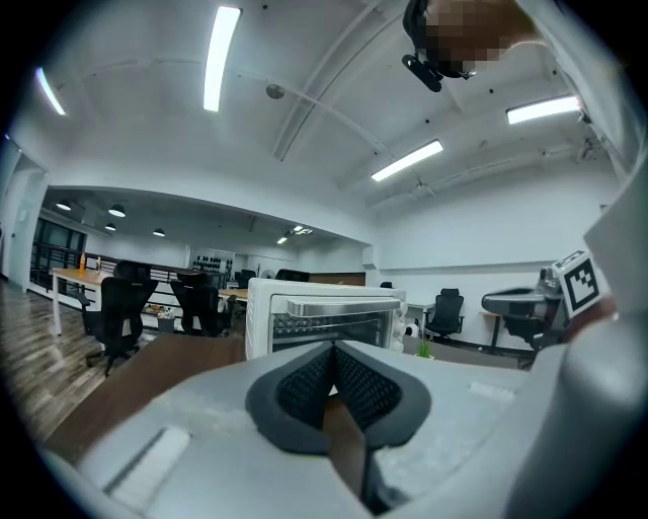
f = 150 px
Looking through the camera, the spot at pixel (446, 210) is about 2.46m away.
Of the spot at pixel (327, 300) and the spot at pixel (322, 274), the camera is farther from the spot at pixel (322, 274).
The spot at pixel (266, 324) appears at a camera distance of 0.22m.
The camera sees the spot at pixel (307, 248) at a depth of 5.45m.
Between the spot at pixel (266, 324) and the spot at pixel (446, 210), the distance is 3.49m.
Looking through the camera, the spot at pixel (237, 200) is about 2.32m away.
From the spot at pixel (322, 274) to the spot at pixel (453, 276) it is 4.33m.
